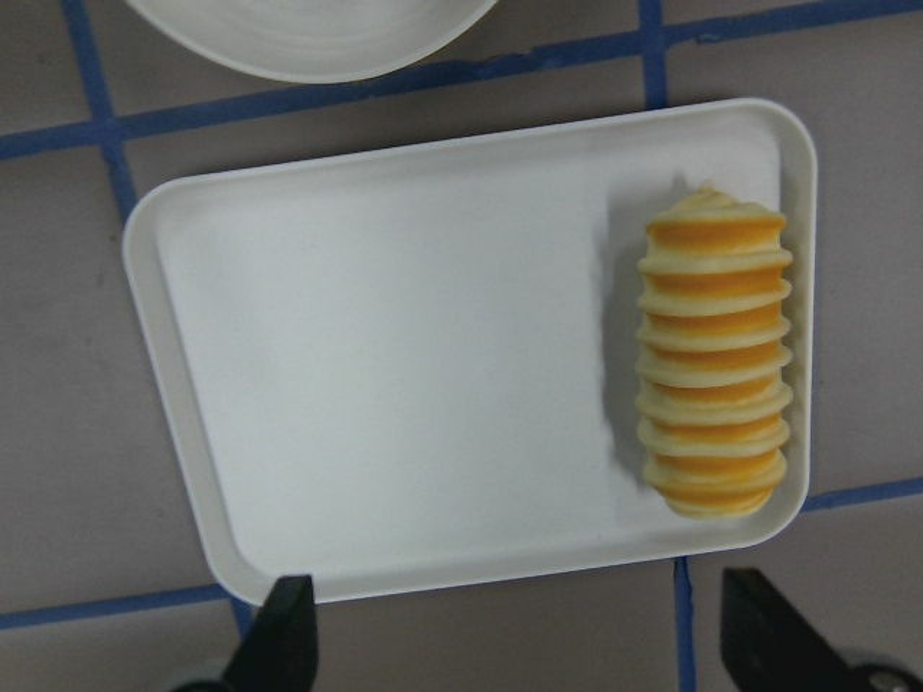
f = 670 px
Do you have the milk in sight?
No.
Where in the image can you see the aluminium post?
I can't find the aluminium post in this picture.
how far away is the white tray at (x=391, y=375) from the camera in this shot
Approx. 32.9 cm.
